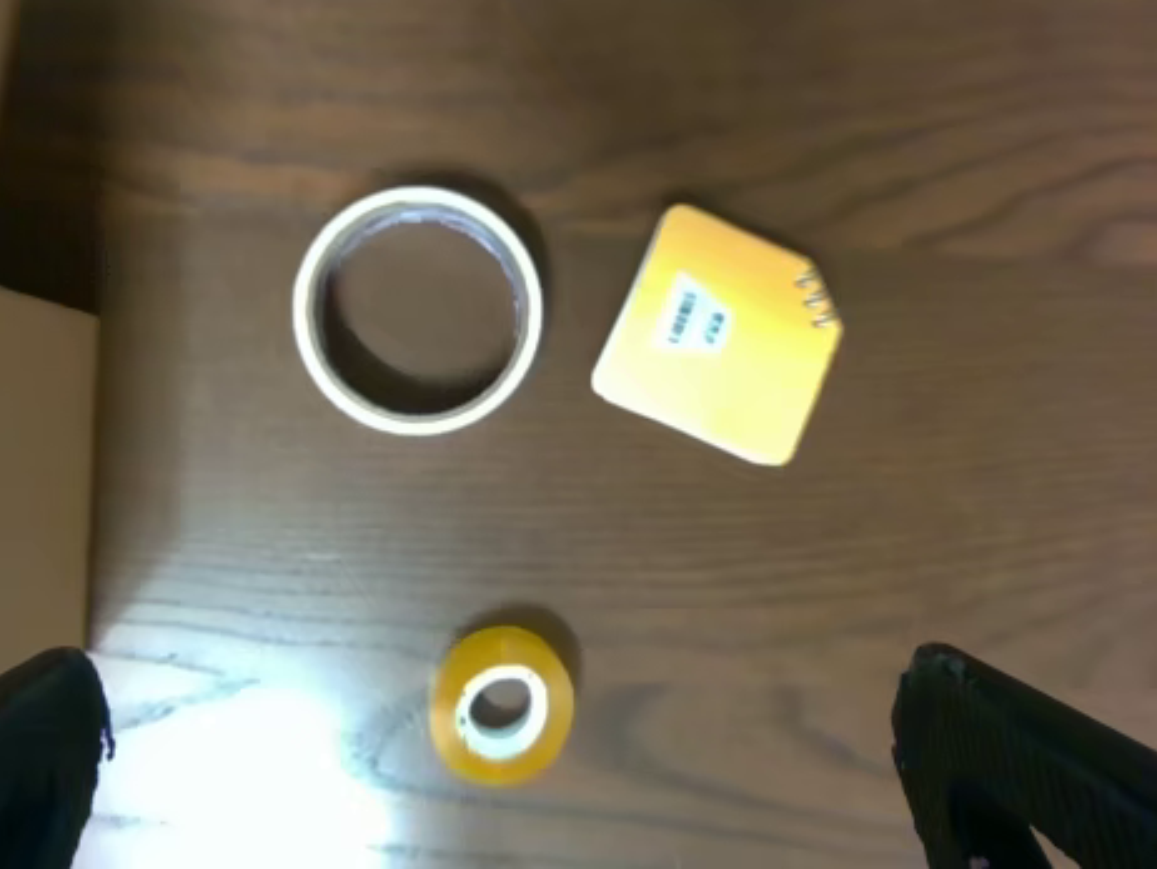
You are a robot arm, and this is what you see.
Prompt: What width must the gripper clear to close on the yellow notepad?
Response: 8.1 cm

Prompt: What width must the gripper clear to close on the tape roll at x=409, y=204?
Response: 9.0 cm

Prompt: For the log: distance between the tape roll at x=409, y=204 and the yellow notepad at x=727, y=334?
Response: 12.9 cm

